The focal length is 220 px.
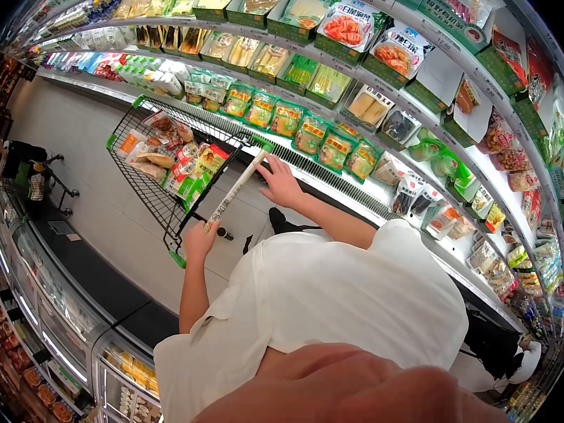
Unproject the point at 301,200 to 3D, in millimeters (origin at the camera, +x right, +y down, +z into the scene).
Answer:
(56, -32, 645)

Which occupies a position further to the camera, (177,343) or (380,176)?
(380,176)

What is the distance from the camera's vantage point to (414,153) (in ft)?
2.564

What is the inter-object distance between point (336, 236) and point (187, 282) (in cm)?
44.6

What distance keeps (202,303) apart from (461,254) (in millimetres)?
1813

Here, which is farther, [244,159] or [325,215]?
[244,159]

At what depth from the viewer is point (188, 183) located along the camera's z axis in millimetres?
1187

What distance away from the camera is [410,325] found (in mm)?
184

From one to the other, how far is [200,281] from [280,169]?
0.420 meters

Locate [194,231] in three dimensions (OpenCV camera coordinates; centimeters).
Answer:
(-29.7, 6.6, 69.6)

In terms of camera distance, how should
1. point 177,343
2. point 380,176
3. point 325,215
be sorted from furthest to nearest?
point 380,176 → point 325,215 → point 177,343

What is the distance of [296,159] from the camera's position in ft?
3.910

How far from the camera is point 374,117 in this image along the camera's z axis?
0.753 metres

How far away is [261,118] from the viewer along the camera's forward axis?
1.147 metres

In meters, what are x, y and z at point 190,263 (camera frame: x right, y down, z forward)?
(-0.277, 0.156, 0.606)

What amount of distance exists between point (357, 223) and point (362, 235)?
0.126 feet

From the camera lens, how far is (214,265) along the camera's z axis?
1.663 metres

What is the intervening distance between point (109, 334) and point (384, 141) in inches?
70.29

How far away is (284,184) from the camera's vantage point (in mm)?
668

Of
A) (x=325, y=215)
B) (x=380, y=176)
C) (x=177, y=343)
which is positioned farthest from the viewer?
(x=380, y=176)

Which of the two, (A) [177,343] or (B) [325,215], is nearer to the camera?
(A) [177,343]

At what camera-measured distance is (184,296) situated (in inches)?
20.45

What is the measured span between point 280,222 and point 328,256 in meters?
1.291
